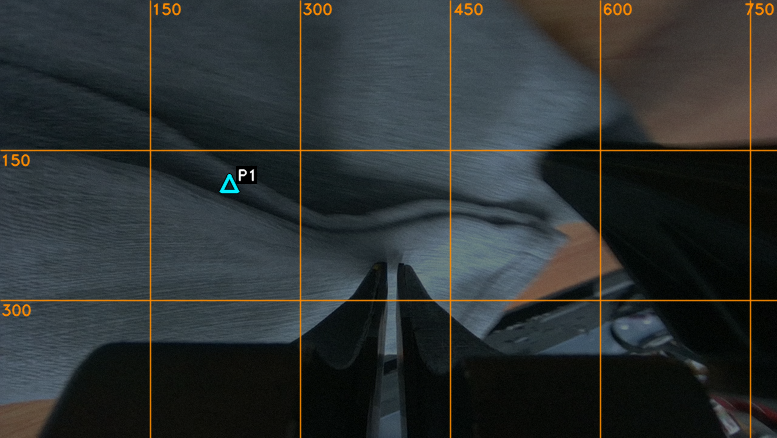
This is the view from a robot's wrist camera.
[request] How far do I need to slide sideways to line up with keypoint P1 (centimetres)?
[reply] left by 4.3 centimetres
